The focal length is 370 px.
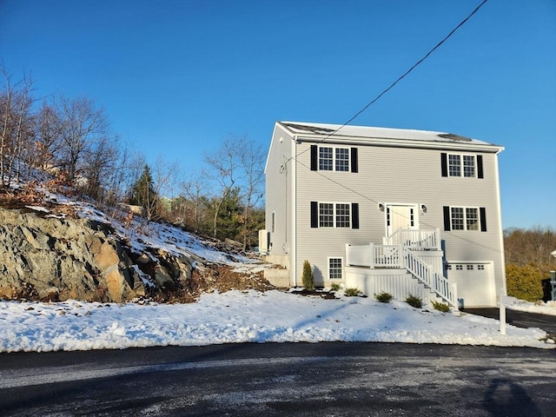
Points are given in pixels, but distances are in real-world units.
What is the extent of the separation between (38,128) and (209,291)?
14.7 metres

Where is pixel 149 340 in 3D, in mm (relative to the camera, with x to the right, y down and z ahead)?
(-2484, 2568, 7148)

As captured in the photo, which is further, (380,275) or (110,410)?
(380,275)

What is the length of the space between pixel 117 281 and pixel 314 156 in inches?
365

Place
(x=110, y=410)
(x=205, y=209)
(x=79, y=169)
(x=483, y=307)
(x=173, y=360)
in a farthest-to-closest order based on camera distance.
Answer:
(x=205, y=209)
(x=79, y=169)
(x=483, y=307)
(x=173, y=360)
(x=110, y=410)

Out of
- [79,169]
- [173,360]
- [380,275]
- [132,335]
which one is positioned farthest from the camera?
[79,169]

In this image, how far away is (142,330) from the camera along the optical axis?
782cm

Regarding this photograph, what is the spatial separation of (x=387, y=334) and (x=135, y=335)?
575 cm

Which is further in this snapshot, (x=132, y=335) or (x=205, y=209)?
(x=205, y=209)

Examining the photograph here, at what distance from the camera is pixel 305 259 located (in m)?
15.4

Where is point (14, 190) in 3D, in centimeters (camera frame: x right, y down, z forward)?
(-1005, -68, 1406)

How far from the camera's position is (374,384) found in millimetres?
5188

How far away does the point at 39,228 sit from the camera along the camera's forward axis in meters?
11.6

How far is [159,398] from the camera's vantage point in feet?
14.3

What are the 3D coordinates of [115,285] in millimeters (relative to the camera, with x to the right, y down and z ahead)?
(-4843, 2298, 11023)

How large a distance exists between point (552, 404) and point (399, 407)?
84.7 inches

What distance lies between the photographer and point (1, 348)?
20.5ft

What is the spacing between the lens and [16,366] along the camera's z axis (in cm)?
549

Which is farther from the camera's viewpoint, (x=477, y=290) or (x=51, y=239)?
(x=477, y=290)

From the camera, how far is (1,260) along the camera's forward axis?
10.6m

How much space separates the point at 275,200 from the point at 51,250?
420 inches

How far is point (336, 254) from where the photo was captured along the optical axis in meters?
15.8

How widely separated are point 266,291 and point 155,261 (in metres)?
4.14
